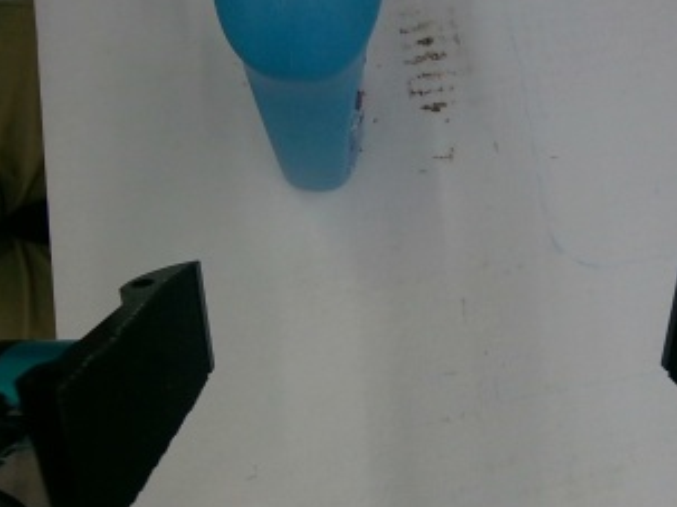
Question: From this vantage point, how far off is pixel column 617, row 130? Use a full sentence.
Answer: The distance from the camera to pixel column 617, row 130 is 30.9 cm.

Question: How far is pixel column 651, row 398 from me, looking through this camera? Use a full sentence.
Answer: The camera sees pixel column 651, row 398 at a depth of 28.9 cm.

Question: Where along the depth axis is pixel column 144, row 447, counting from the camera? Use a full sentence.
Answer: The camera is separated from pixel column 144, row 447 by 7.7 cm.

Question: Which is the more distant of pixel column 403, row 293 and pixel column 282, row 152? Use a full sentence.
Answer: As for pixel column 403, row 293 and pixel column 282, row 152, the farther away is pixel column 403, row 293.

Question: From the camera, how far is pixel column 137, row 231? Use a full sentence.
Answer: Pixel column 137, row 231 is at a depth of 30.0 cm.

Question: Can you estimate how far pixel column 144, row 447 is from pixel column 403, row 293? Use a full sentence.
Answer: Taking depth into account, pixel column 403, row 293 and pixel column 144, row 447 are 23.0 cm apart.

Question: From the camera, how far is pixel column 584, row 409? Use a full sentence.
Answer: The range from the camera to pixel column 584, row 409 is 28.8 cm.

